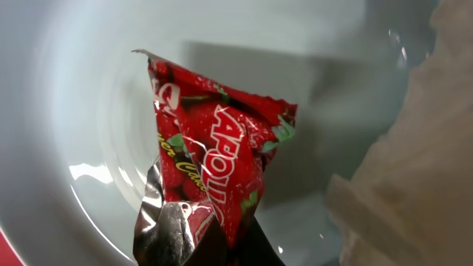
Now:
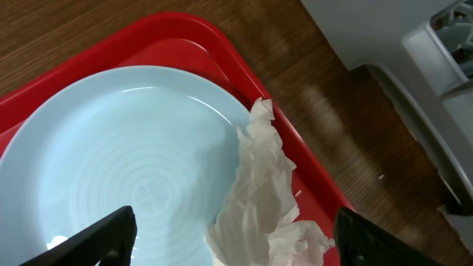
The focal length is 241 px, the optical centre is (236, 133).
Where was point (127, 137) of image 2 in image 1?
[179, 9]
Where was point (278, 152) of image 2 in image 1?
out of view
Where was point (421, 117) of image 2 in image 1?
out of view
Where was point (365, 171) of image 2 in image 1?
out of view
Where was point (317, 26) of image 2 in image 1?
out of view
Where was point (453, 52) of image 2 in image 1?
out of view
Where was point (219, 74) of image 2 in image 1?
out of view
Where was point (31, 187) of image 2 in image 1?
[32, 95]
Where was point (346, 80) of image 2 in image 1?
out of view
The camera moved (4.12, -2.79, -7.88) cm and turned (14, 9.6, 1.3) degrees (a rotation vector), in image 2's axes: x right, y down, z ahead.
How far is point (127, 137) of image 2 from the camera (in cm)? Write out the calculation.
In image 1: (179, 9)
Lens distortion: small
Corrected for the turn = (179, 9) rotated by (-14, -9.6, -1.3) degrees = (139, 74)
Parallax in y = 74 − 137 = -63 px
Pixels from centre = 74 − 133 = -59 px
Depth = (focal length × move down − pixels from centre × move ahead) ÷ parallax = (241 × (-2.79) − (-59) × (-7.88)) ÷ (-63) = (-672.39 − 464.92) ÷ (-63) = -1137.31 ÷ (-63) = 18.1 cm
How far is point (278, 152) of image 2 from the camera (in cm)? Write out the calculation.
In image 1: out of view, so can't triangulate
Depth ≈ 15.1 cm
